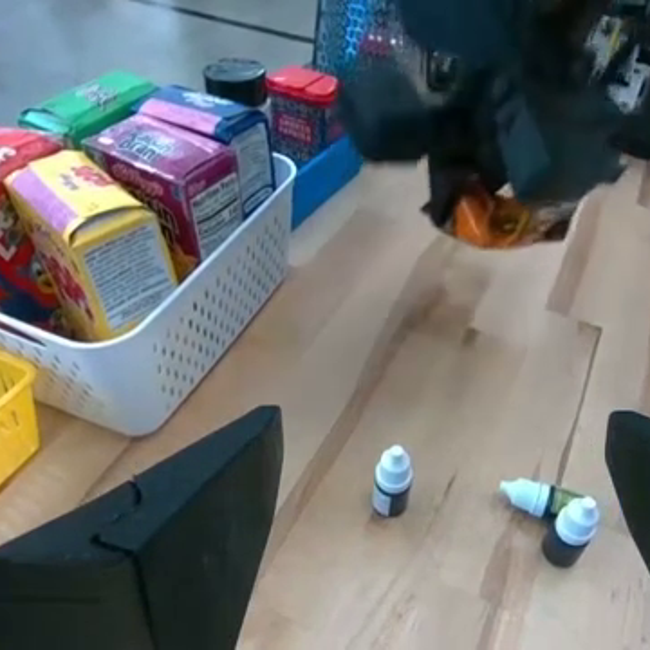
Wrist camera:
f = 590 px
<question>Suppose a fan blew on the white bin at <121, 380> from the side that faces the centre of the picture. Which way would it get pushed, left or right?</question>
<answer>left</answer>
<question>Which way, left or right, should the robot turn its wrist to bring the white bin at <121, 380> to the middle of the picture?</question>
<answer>left</answer>
